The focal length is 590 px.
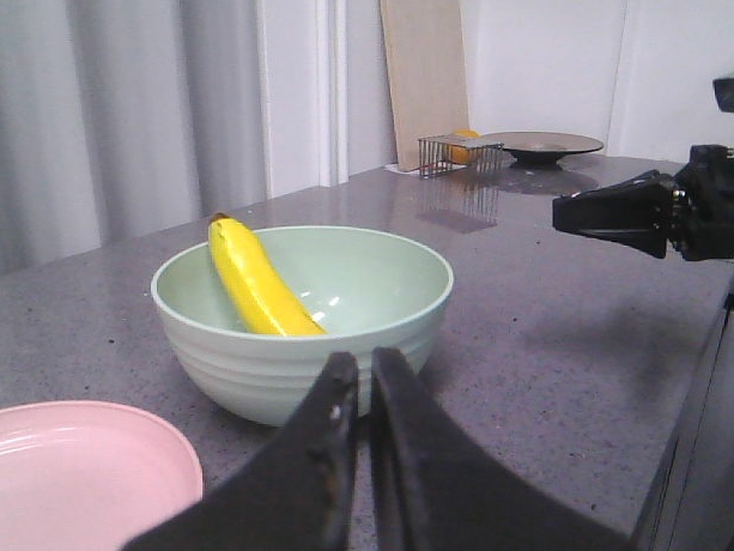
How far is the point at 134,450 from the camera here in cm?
33.9

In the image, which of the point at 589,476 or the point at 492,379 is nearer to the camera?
the point at 589,476

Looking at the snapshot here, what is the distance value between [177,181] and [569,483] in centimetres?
63.1

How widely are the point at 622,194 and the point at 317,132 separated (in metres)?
0.648

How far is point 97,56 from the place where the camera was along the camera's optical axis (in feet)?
2.180

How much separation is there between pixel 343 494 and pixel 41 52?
0.697 meters

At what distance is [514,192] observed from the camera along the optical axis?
102.7 cm

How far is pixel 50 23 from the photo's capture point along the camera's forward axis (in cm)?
61.3

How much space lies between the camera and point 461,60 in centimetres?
121.5

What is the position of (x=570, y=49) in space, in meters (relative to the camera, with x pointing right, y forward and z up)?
(0.419, 1.210, 0.465)

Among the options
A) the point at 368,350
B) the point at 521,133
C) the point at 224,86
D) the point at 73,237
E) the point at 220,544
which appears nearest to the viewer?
the point at 220,544

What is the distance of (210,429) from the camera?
386 millimetres

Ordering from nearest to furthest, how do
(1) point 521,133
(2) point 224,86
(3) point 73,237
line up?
(3) point 73,237 < (2) point 224,86 < (1) point 521,133

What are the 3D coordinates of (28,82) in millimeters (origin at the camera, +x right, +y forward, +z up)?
(-357, 617, 204)

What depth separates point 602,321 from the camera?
22.40 inches

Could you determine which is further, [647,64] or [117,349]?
[647,64]

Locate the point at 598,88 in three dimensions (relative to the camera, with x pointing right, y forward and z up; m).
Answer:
(0.474, 1.211, 0.385)

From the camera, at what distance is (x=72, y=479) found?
1.085 feet

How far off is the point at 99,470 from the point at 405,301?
23.0 centimetres

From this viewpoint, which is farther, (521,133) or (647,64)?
(521,133)

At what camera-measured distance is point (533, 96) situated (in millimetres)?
1275

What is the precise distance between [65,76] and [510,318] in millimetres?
539

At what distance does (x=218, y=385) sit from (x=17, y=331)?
0.880 feet
